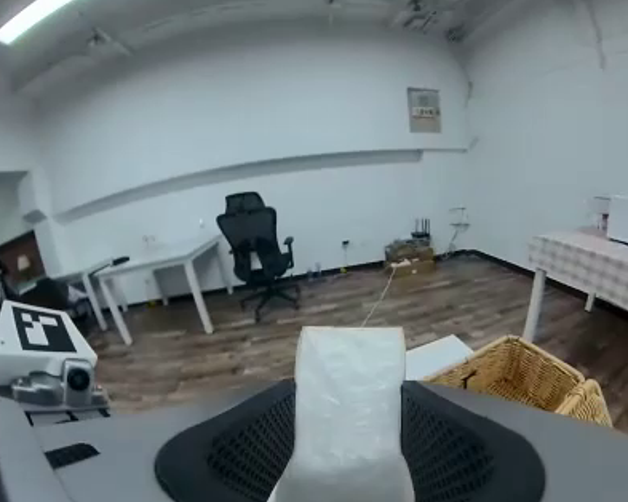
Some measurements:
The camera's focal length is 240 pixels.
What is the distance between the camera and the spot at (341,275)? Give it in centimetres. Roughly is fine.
~287 centimetres
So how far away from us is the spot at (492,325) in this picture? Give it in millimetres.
~1471 millimetres
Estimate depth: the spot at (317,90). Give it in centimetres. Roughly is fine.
~237 centimetres
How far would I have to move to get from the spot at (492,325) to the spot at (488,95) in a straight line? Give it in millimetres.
~2524 millimetres
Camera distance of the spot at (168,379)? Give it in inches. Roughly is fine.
~60 inches
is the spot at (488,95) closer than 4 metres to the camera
yes
